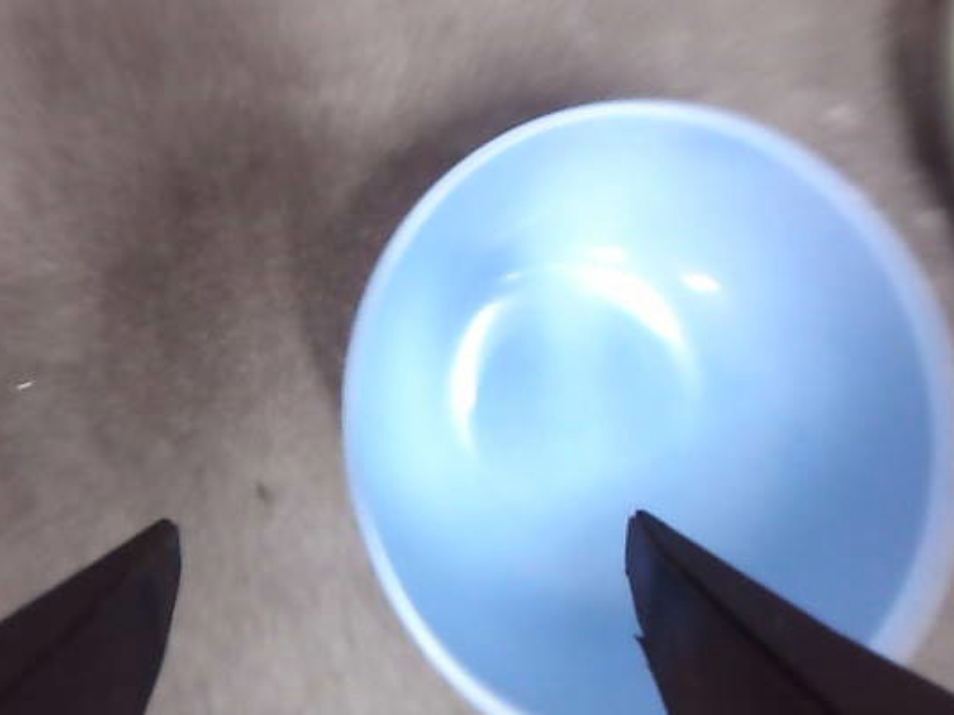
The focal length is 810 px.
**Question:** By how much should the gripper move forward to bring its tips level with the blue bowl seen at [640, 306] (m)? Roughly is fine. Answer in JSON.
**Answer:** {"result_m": 0.10}

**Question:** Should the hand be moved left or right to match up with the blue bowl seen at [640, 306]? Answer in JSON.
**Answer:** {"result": "right"}

